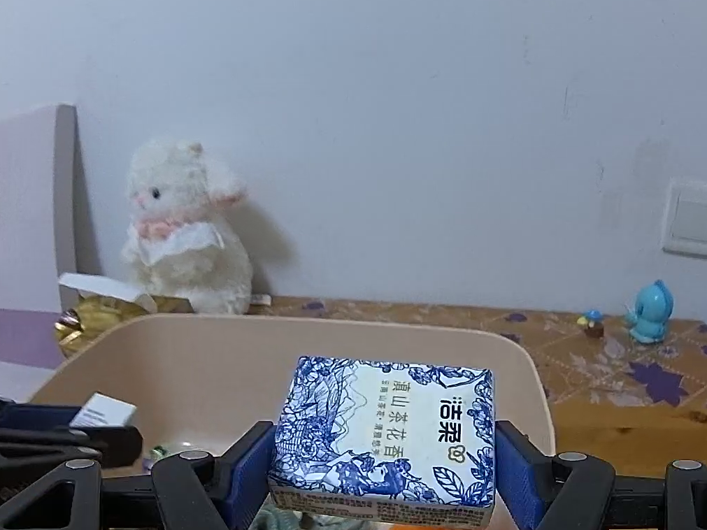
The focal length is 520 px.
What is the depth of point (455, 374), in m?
0.136
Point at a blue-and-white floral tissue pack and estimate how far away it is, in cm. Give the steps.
Position in the image: (389, 436)
Edges: (277, 431), (493, 451)
Size in pixels = sqrt((493 - 277)**2 + (451 - 431)**2) = 217 px
Real size ~ 5.4 cm
Depth = focal length * real size / size in pixels = 520 * 5.4 / 217 = 12.9 cm
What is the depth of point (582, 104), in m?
0.513
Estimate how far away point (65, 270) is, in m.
0.625
